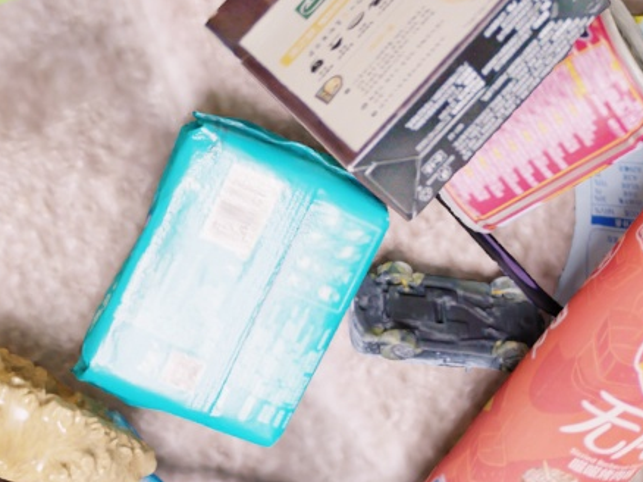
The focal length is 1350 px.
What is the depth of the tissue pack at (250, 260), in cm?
56.3
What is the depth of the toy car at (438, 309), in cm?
59.4
